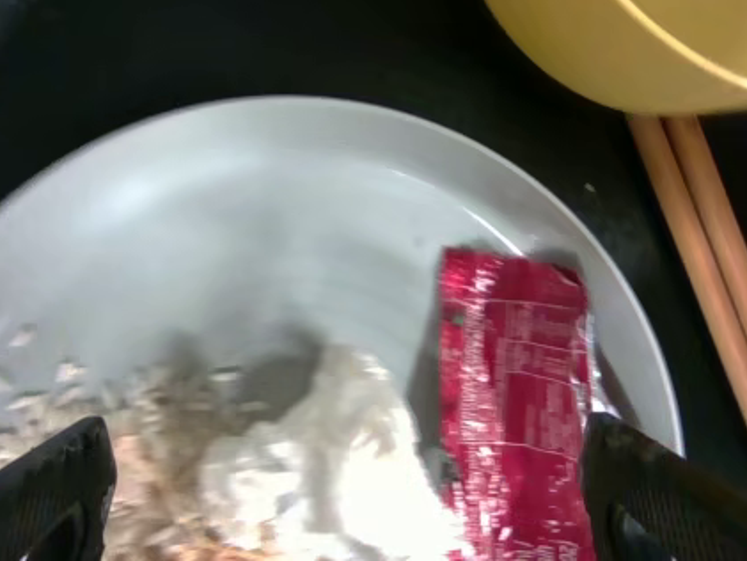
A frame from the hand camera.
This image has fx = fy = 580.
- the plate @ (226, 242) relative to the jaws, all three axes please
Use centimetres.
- 3.1 cm left, then 0.8 cm up, then 6.0 cm forward.
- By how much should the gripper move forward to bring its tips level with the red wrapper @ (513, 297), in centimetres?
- About 5.6 cm.
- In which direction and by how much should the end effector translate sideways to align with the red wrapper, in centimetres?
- 4.2 cm right.
